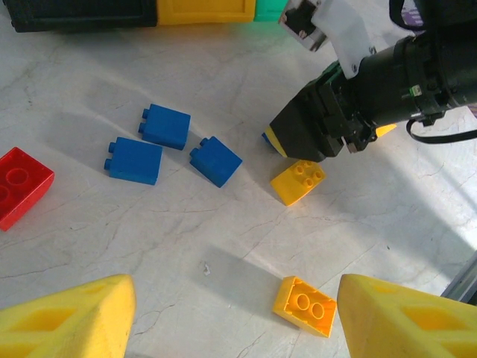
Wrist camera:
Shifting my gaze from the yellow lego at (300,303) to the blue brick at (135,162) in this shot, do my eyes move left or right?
left
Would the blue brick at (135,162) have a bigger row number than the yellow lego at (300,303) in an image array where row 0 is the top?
no
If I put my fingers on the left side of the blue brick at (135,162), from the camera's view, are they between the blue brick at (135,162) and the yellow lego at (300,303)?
no
